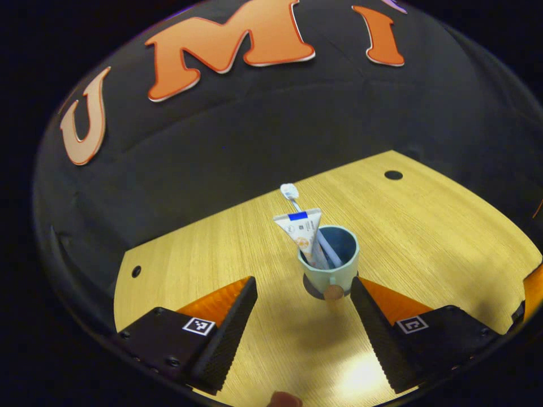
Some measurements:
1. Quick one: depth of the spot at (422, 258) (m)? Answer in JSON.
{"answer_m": 0.200}
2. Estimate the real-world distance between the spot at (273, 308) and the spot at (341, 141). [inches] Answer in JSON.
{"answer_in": 17.3}
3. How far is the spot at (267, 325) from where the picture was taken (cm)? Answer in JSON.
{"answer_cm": 21.0}
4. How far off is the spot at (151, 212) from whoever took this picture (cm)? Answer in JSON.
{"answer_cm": 44.3}
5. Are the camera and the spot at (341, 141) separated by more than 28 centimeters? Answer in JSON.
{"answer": true}
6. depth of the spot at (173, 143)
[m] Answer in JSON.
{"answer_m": 0.331}
